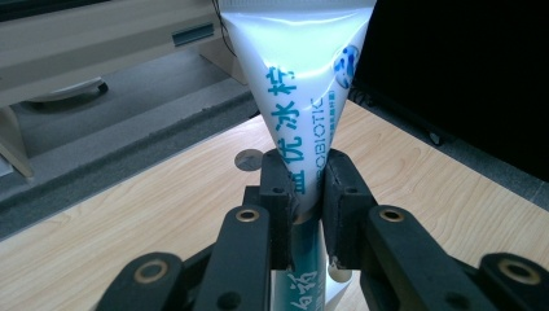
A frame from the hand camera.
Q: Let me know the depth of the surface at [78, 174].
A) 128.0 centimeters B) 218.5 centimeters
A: A
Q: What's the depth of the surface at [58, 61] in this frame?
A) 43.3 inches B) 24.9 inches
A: A
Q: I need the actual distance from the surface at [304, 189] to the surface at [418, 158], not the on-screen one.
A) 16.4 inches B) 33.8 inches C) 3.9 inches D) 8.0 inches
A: A
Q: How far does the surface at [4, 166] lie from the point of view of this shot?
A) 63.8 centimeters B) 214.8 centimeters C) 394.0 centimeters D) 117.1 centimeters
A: D
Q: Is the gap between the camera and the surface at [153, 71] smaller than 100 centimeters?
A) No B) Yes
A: A
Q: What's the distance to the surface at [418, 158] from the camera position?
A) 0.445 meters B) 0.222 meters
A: A
